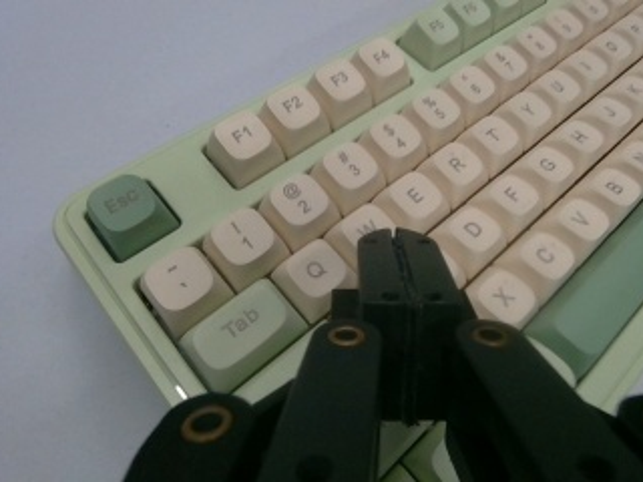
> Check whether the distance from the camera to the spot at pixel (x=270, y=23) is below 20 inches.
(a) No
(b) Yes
b
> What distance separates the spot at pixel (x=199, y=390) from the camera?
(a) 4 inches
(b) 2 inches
a
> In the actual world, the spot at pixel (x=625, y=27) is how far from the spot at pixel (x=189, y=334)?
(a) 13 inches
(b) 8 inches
b
